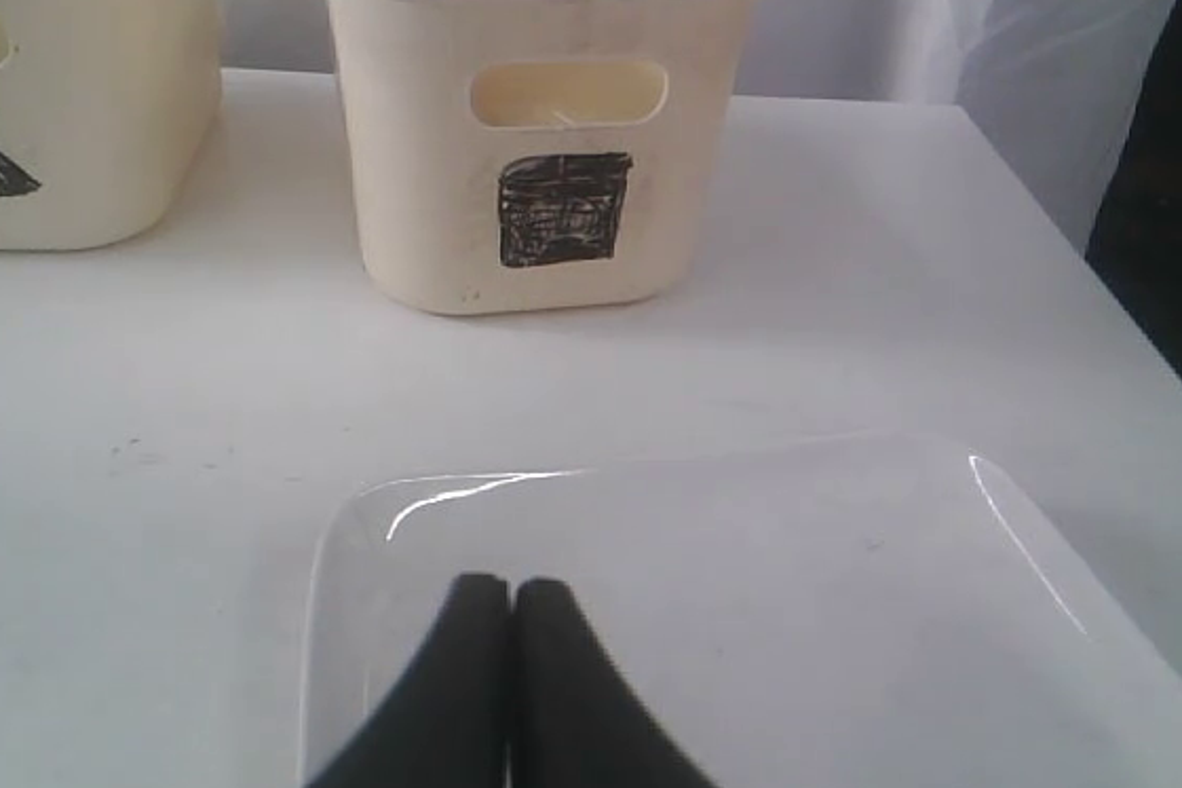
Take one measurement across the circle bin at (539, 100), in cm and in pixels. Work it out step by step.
Real span ~ 15.3 cm
Edges: (345, 109), (725, 109)
Span in the image = 725 - 345 = 380 px
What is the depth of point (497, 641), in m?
0.099
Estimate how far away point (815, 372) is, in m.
0.451
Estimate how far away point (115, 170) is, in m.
0.500
